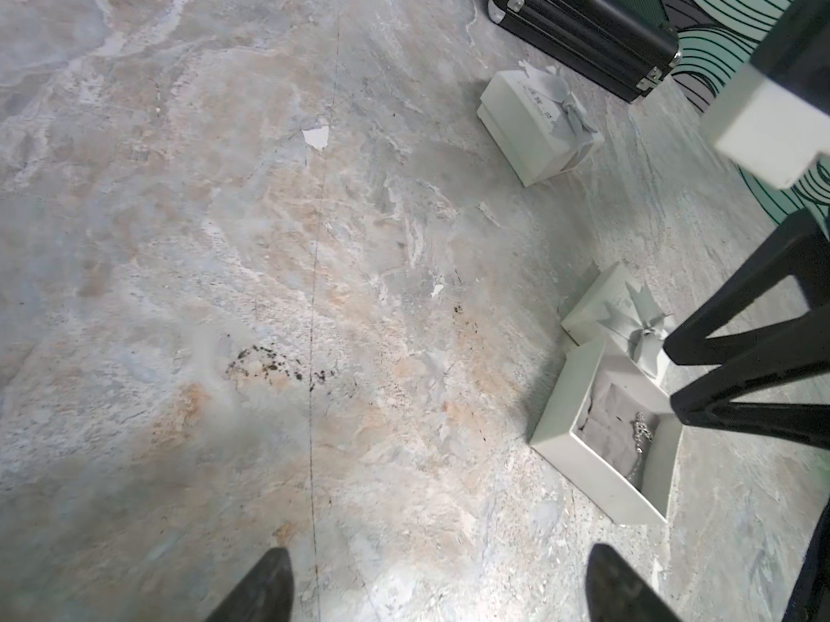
Is the box at (634, 506) inside 33 centimeters of the manipulator's finger tips? Return JSON.
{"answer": true}
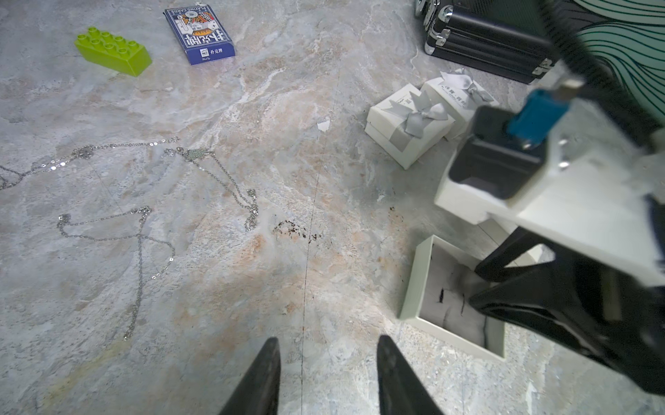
Is the box at (204, 39) inside 20 centimeters of the manipulator's finger tips? Return JSON.
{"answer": false}
